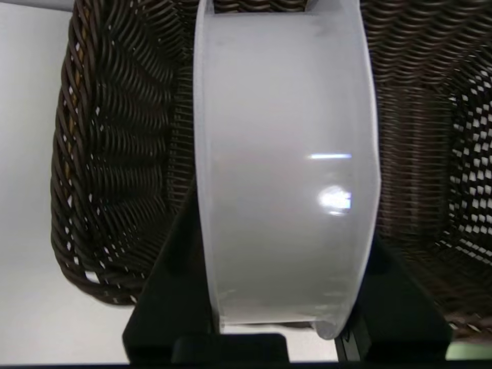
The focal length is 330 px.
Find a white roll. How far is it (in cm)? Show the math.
Pixel: (286, 168)
Opposite edges: (196, 170), (380, 169)
Size in pixels = sqrt((380 - 196)**2 + (170 - 169)**2) = 184 px
Physical size ~ 3.9 cm
Distance = focal length * physical size / size in pixels = 330 * 3.9 / 184 = 7.0 cm
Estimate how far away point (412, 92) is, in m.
0.274
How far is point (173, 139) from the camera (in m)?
0.263
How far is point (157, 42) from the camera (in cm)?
23.3
